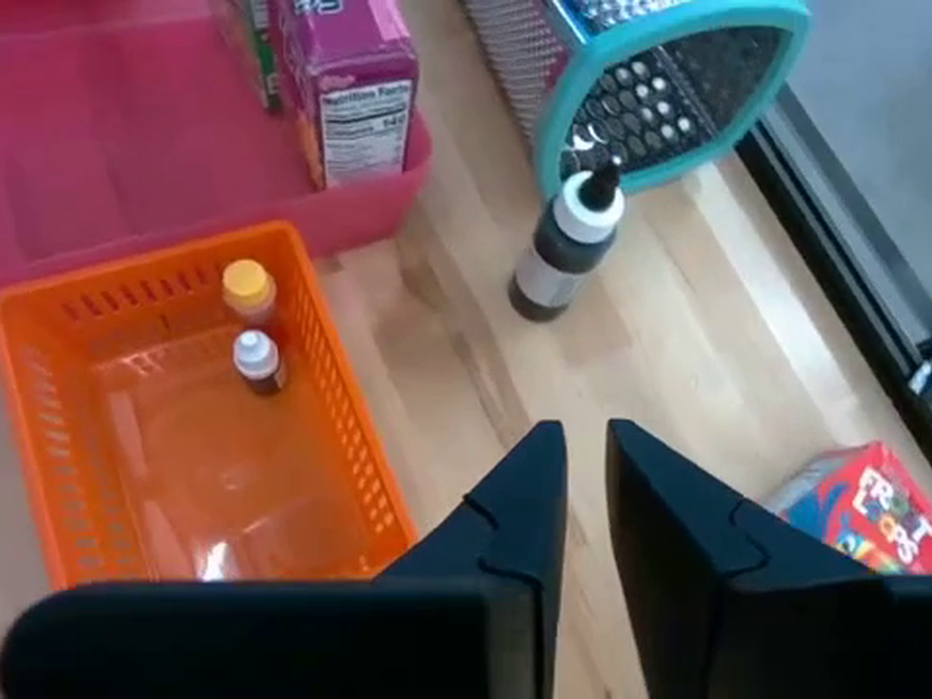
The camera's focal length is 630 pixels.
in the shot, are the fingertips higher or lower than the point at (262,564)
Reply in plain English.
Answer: The fingertips are higher in the shot.
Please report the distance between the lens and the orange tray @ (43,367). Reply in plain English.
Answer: That's 9.4 in.
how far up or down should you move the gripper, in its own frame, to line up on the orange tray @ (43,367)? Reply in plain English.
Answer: Move the gripper 1.4 in down.
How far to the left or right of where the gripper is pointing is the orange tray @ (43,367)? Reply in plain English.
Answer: 7.9 in to the left, more or less.
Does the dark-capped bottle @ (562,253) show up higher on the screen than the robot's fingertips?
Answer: Yes.
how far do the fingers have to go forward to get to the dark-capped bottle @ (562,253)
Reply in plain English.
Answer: Approximately 7.1 in.
